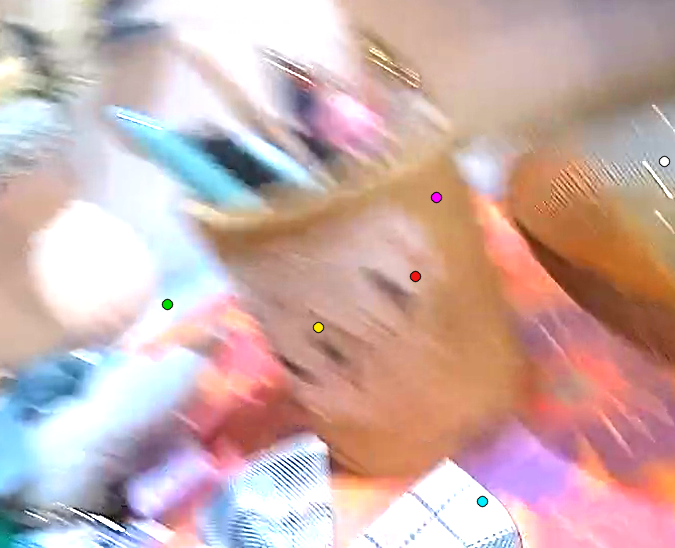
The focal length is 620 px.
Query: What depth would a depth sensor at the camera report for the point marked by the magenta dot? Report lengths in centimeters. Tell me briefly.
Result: Its depth is about 19.2 centimetres.
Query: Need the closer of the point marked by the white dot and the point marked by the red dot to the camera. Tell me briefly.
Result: The point marked by the red dot.
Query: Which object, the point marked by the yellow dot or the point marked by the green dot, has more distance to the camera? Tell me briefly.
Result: The point marked by the green dot is the farther one.
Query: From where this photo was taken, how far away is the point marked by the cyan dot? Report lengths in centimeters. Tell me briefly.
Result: 12.6 centimetres from the camera.
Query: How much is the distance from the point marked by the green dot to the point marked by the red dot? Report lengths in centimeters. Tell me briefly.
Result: I get 35.1 centimetres.
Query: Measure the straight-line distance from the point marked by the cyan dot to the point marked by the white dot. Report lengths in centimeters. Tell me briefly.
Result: approx 27.8 centimetres
